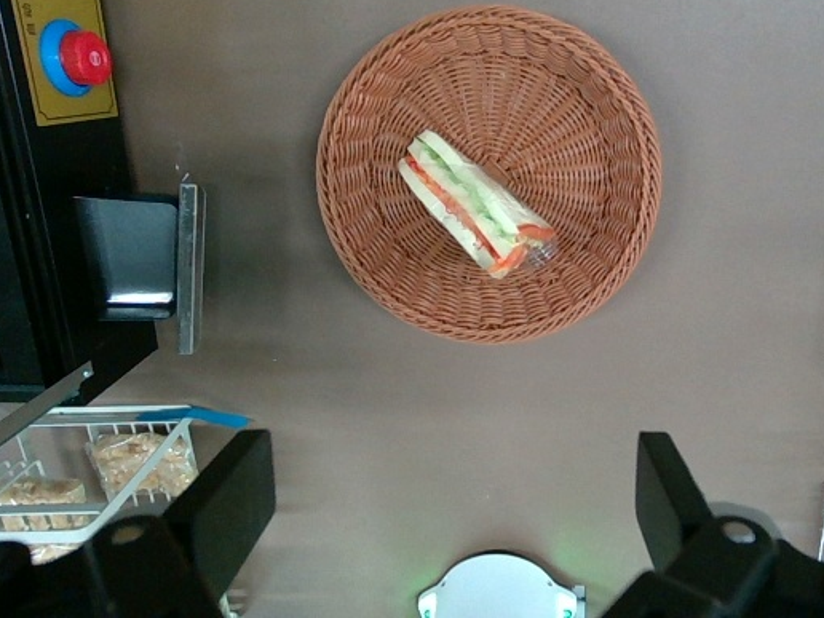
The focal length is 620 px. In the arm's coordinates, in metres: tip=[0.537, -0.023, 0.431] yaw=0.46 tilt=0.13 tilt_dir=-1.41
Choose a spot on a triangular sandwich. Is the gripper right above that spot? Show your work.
Triangular sandwich: at (473, 205)
Where the gripper would land: (506, 169)
Offset right in the picture ≈ -0.025 m
Offset up in the picture ≈ -0.014 m
Picture right, in the arm's axes = (cos(yaw), sin(yaw)) = (cos(0.46), sin(0.46)) = (0.896, 0.444)
Picture up, in the arm's axes = (-sin(yaw), cos(yaw)) = (-0.444, 0.896)
Move = offset right × picture right + offset up × picture up = -0.025 × (0.896, 0.444) + (-0.014) × (-0.444, 0.896) = (-0.016, -0.024) m
Target = tip + move = (0.537, -0.023) + (-0.016, -0.024) = (0.521, -0.047) m
Length of the move = √((-0.016)² + (-0.024)²) = 0.029 m
Lined up (within 0.02 m)? 0.029 ≥ 0.02, so no
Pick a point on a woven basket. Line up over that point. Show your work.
Woven basket: at (590, 91)
Where the gripper would land: (506, 169)
Offset right in the picture ≈ 0.071 m
Offset up in the picture ≈ 0.070 m
Picture right, in the arm's axes = (cos(yaw), sin(yaw)) = (cos(0.46), sin(0.46)) = (0.896, 0.444)
Picture up, in the arm's axes = (-sin(yaw), cos(yaw)) = (-0.444, 0.896)
Move = offset right × picture right + offset up × picture up = 0.071 × (0.896, 0.444) + 0.070 × (-0.444, 0.896) = (0.033, 0.094) m
Target = tip + move = (0.537, -0.023) + (0.033, 0.094) = (0.570, 0.071) m
Length of the move = √(0.033² + 0.094²) = 0.100 m
Already lined up (within 0.02 m)? 0.100 ≥ 0.02, so no
